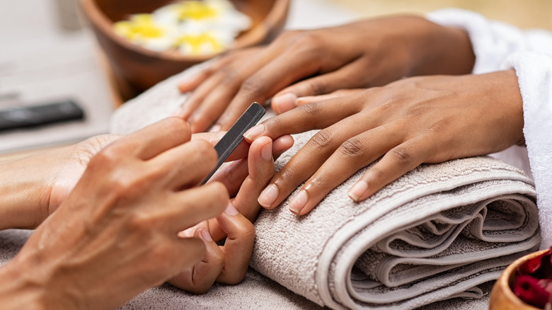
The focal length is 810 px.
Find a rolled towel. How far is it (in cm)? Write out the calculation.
Location: (387, 226)
Endpoints: (111, 131), (536, 248)
Size in pixels = √((536 - 111)² + (248 - 131)²) = 441 px
Physical size ≈ 27.0 cm
Depth = focal length · physical size / size in pixels = 810 · 27.0 / 441 = 49.6 cm
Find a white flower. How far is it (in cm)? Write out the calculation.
Location: (147, 32)
Endpoints: (115, 23), (175, 39)
Size in pixels = √((175 - 115)² + (39 - 23)²) = 62 px
Physical size ≈ 6.5 cm
Depth = focal length · physical size / size in pixels = 810 · 6.5 / 62 = 84.9 cm
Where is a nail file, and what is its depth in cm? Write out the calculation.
Location: (236, 134)
Endpoints: (201, 183), (259, 104)
Size in pixels = √((259 - 201)² + (183 - 104)²) = 98 px
Physical size ≈ 6.2 cm
Depth = focal length · physical size / size in pixels = 810 · 6.2 / 98 = 51.2 cm
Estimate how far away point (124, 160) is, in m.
0.441
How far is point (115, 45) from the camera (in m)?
0.772
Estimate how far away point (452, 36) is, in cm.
68.7
